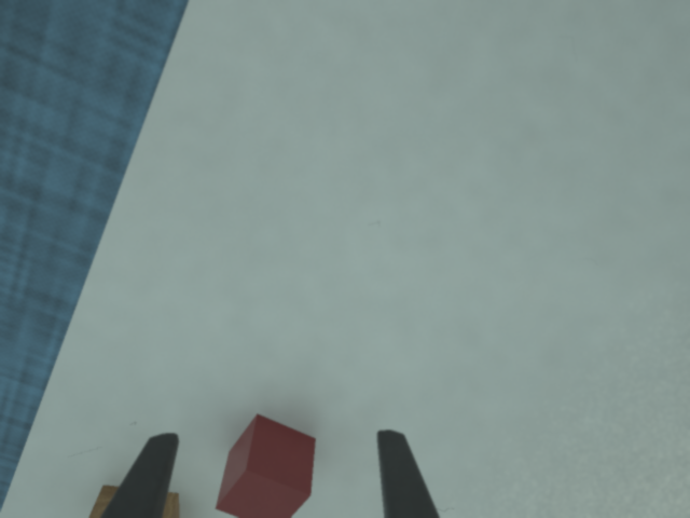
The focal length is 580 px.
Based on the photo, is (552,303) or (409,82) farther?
(552,303)

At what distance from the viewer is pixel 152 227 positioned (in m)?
0.168

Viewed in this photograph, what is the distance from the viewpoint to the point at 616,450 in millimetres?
213

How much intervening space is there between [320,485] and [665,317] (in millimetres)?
138

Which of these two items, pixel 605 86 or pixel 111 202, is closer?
pixel 605 86

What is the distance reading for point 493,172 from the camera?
0.157m

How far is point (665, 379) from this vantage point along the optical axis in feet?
0.638

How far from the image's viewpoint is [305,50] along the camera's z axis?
0.141 metres

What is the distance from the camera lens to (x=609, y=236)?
166mm

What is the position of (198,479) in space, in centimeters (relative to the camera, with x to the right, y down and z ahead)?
(-5.7, 8.6, 22.8)

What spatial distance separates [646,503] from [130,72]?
0.783 feet

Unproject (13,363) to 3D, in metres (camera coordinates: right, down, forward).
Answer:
(-0.113, 0.035, 0.198)

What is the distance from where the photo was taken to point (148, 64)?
5.69 inches

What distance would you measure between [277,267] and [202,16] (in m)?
0.072

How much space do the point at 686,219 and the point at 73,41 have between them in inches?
6.64

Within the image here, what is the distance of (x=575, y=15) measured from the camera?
136 millimetres

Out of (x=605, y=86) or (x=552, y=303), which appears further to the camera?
(x=552, y=303)
